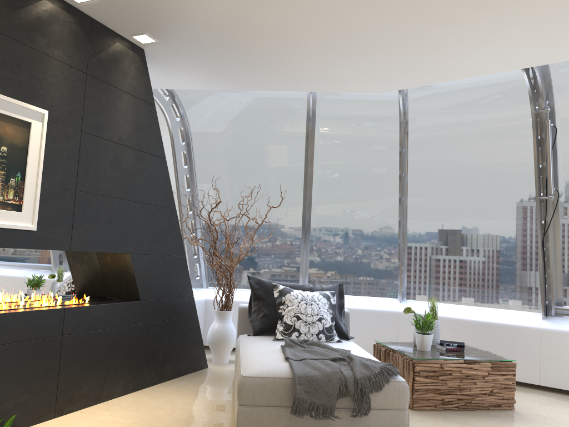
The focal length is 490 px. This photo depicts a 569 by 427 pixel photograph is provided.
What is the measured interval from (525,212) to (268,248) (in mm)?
3111

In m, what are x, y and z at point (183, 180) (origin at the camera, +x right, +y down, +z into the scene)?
(-1.29, -0.41, 6.26)

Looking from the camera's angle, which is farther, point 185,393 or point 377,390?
point 185,393

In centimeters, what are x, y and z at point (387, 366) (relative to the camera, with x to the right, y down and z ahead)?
(71, 106, 342)

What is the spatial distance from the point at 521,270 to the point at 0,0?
214 inches

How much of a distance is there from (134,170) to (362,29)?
214 centimetres

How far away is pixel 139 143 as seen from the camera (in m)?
4.17

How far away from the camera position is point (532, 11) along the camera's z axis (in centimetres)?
326

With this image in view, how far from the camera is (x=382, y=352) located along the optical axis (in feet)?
15.4

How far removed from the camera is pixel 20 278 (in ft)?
11.7

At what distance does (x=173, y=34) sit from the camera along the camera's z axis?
389cm

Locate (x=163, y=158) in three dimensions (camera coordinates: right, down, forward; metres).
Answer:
(-1.10, -0.50, 4.48)

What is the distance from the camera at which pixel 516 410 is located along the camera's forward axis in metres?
4.25

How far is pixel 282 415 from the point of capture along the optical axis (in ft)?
10.5

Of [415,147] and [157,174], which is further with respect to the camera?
[415,147]

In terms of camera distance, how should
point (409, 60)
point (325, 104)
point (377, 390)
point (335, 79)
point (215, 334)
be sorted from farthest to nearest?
point (325, 104) > point (215, 334) > point (335, 79) > point (409, 60) > point (377, 390)

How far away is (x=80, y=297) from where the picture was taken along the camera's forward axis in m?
3.85

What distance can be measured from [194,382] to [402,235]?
306 centimetres

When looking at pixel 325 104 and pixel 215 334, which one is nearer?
pixel 215 334

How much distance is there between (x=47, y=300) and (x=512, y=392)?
384cm

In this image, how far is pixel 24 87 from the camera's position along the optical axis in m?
3.17

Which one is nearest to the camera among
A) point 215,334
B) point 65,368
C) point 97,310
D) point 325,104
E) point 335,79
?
point 65,368

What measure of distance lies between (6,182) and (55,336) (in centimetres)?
111
